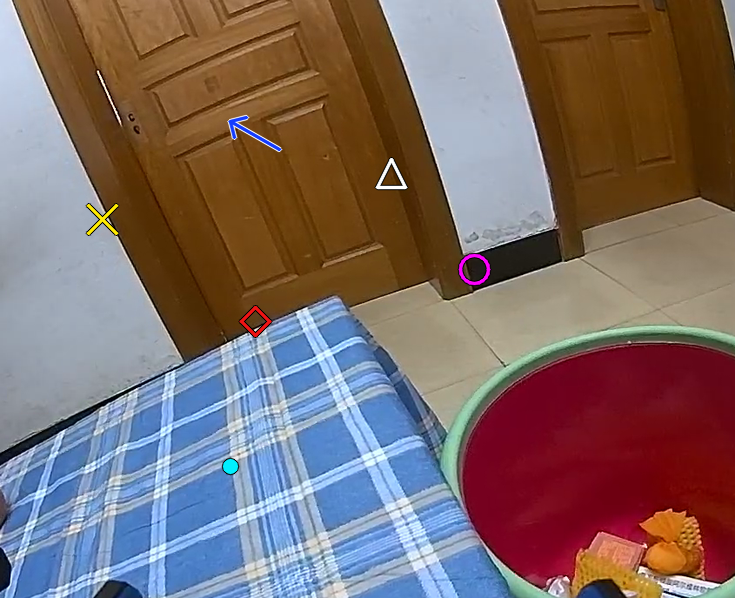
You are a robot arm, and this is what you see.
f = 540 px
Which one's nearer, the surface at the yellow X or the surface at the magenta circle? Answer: the surface at the yellow X
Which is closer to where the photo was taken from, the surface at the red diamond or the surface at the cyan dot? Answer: the surface at the cyan dot
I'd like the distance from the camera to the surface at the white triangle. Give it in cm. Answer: 183 cm
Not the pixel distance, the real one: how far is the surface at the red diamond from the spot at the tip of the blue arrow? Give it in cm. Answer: 74 cm
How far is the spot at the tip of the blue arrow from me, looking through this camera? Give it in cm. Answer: 170 cm
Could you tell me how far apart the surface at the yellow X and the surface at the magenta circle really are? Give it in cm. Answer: 120 cm
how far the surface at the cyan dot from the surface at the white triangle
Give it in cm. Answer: 159 cm
